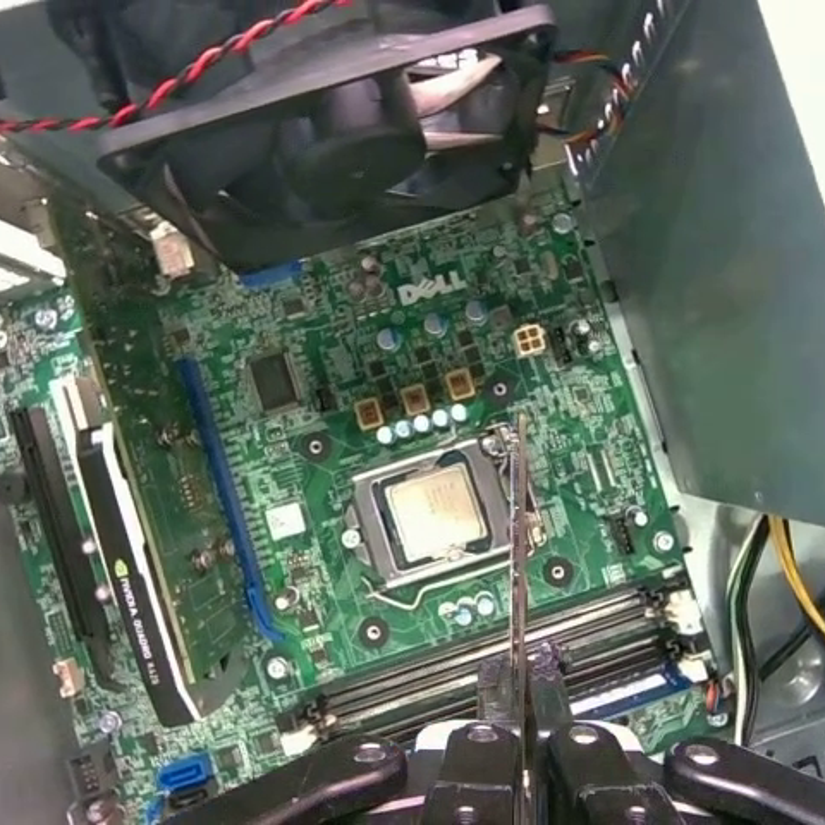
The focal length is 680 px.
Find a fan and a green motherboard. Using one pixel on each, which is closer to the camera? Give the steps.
Fan: pixel (363, 129), depth ≈ 15.4 cm
Green motherboard: pixel (305, 430), depth ≈ 26.6 cm
Compare the depths: 15.4 < 26.6
Closer: fan
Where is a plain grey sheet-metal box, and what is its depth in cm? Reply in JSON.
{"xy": [806, 196], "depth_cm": 13.5}
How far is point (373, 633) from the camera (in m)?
0.263
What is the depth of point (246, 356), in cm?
26.6
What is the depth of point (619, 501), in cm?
27.0
